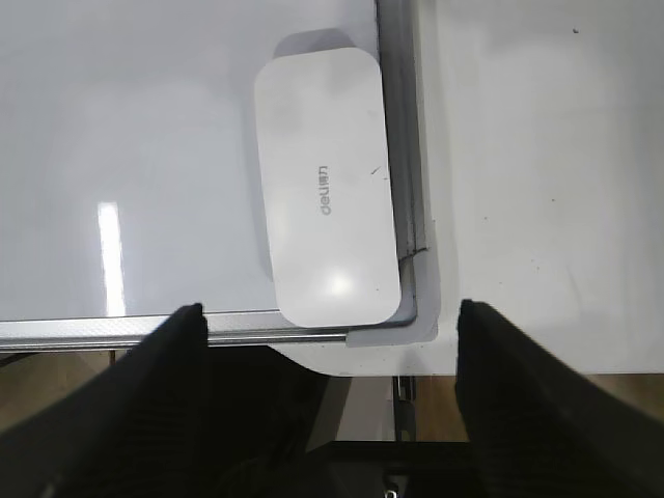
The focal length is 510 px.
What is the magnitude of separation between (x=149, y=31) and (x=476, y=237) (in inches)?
8.20

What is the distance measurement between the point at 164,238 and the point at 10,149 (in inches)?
4.17

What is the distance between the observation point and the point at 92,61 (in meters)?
0.285

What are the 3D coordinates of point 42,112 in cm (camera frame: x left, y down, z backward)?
(16.7, -6.7, -29.3)

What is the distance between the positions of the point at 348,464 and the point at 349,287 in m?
0.117

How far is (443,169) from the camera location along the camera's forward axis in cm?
26.9

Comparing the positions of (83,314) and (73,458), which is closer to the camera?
(73,458)

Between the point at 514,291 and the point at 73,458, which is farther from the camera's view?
the point at 514,291

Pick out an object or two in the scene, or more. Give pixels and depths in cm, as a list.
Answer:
- eraser (329, 187): 23.5 cm

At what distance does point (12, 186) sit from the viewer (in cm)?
29.9

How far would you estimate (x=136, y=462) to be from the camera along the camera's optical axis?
81 mm

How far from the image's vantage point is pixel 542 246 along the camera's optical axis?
266 millimetres

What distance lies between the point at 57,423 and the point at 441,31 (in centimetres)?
24.8

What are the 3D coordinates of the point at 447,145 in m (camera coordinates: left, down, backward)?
(-0.059, -0.044, -0.267)

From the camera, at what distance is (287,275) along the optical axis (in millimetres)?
244

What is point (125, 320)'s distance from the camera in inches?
11.43

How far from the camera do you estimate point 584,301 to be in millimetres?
265
